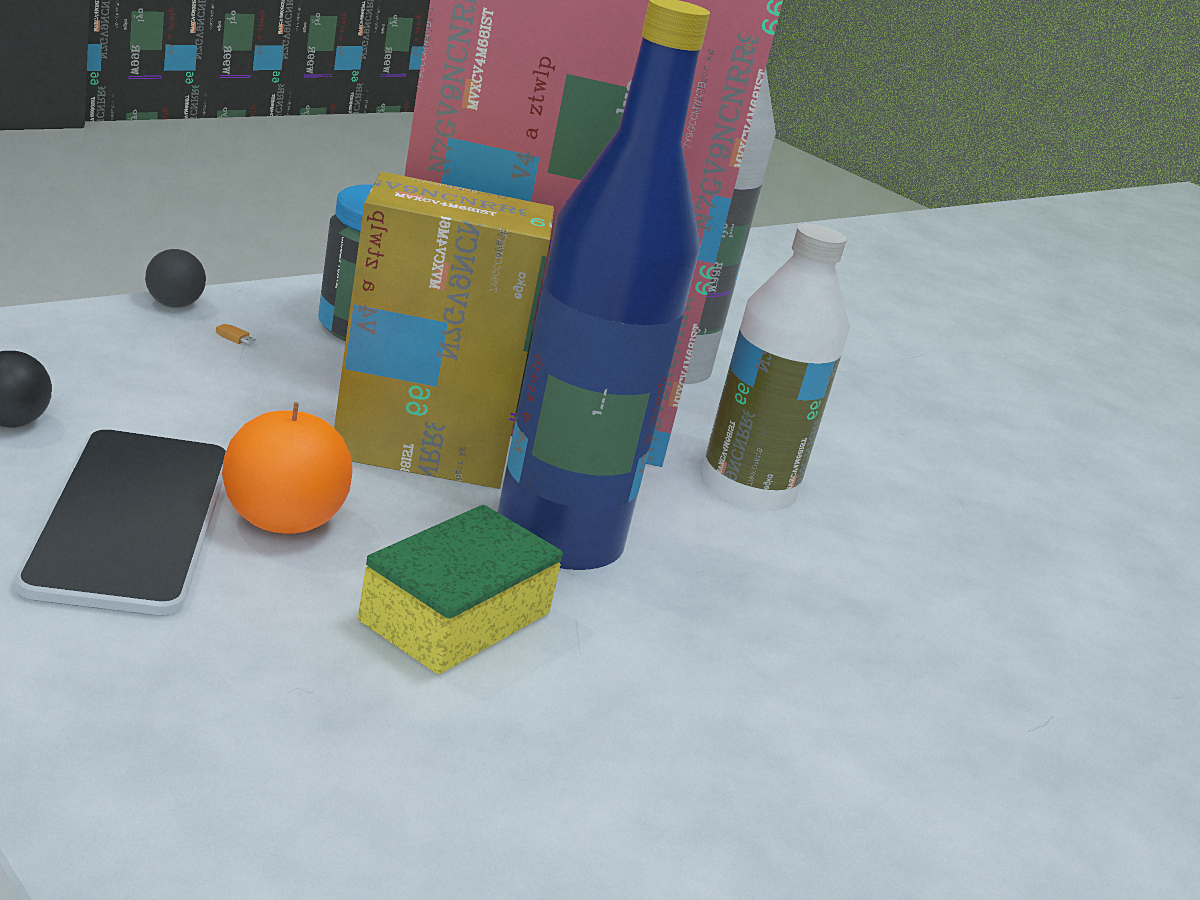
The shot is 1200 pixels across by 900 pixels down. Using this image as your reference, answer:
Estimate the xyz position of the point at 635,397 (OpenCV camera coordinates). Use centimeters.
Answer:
(1.9, -2.7, 74.7)

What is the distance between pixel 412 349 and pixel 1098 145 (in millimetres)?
3489

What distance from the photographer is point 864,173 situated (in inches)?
175.14

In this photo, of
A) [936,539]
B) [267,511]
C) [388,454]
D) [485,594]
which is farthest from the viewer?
[936,539]

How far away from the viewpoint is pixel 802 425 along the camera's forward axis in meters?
0.87

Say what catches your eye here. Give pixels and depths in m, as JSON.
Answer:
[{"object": "sponge", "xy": [458, 587], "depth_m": 0.682}, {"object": "box", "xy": [440, 327], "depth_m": 0.804}]

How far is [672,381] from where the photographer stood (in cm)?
89.2

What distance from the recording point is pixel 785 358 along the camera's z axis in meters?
0.85

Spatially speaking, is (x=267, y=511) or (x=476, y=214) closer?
(x=267, y=511)

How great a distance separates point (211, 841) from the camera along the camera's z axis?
563 millimetres

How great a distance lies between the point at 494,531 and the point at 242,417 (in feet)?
0.71

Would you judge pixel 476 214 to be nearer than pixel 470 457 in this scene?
Yes

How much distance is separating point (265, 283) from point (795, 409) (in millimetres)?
418

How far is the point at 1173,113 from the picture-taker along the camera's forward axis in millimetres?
3721

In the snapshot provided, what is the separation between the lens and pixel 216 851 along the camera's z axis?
1.833 feet

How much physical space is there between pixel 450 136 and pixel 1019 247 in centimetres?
89.5

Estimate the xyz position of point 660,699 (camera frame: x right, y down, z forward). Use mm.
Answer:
(30, 123, 704)

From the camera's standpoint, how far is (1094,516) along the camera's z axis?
98.9cm
